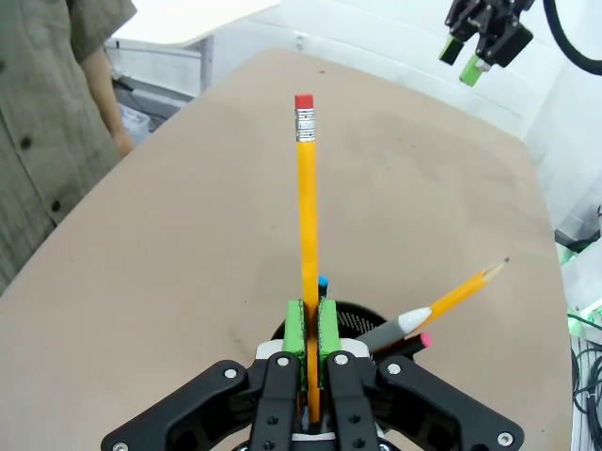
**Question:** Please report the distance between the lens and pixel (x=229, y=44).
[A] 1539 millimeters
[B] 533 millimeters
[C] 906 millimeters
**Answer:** A

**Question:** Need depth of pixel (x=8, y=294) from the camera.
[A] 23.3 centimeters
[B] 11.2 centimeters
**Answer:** A

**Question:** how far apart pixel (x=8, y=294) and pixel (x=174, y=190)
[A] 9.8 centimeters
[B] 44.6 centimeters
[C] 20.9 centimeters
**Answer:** C

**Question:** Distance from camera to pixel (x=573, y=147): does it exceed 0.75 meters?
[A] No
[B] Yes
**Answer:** B

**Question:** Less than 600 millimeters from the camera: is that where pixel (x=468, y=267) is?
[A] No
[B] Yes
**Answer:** B

